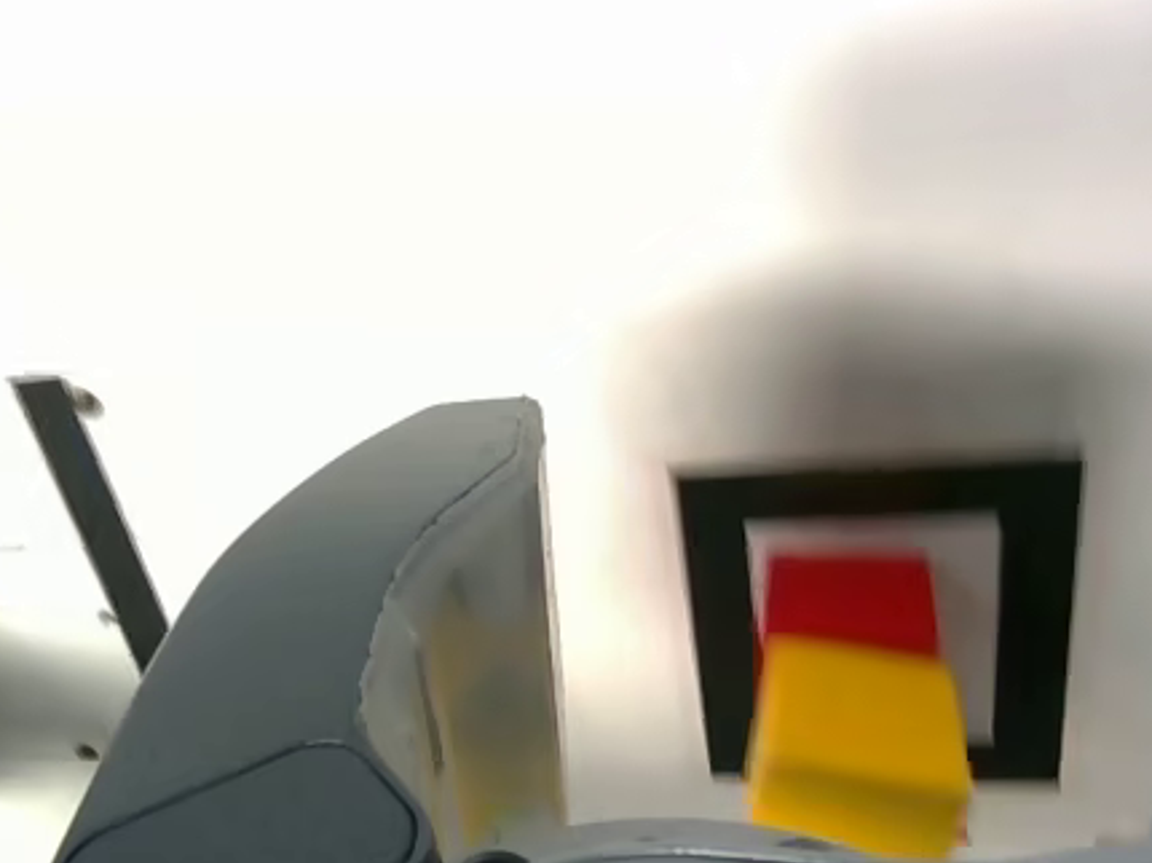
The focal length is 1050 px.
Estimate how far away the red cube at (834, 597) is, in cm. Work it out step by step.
Real size ~ 3.9 cm
Edges: (764, 592), (932, 606)
Apparent size = sqrt((932 - 764)**2 + (606 - 592)**2) = 169 px
Distance from the camera = focal length * real size / apparent size = 1050 * 3.9 / 169 = 24.2 cm
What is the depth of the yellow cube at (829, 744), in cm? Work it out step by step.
Real size ~ 4.2 cm
Edges: (755, 735), (965, 762)
Apparent size = sqrt((965 - 755)**2 + (762 - 735)**2) = 212 px
Distance from the camera = focal length * real size / apparent size = 1050 * 4.2 / 212 = 20.8 cm
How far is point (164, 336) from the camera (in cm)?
28.7
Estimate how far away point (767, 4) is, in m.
0.21
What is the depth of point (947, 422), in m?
0.25
